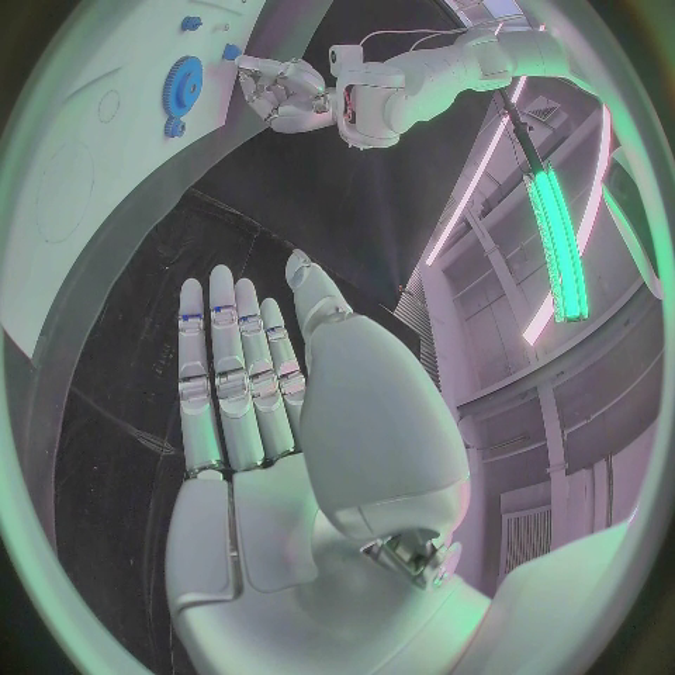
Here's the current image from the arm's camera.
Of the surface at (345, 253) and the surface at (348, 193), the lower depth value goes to the surface at (348, 193).
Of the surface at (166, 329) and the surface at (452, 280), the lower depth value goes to the surface at (166, 329).
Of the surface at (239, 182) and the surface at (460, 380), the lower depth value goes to the surface at (239, 182).
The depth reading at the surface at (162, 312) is 0.55 m.
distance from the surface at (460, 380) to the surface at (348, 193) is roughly 1.87 m
